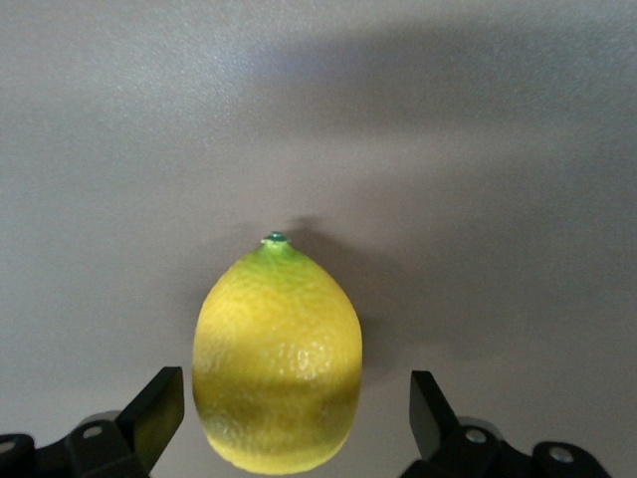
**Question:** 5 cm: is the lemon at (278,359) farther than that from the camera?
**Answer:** Yes

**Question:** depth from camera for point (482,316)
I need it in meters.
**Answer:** About 0.166 m

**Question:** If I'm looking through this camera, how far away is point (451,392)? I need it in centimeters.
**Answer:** About 18.3 cm

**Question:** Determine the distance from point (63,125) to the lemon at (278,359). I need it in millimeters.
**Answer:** About 122 mm

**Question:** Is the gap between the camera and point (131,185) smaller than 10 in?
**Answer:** Yes

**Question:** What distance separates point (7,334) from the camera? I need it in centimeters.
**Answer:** About 18.8 cm

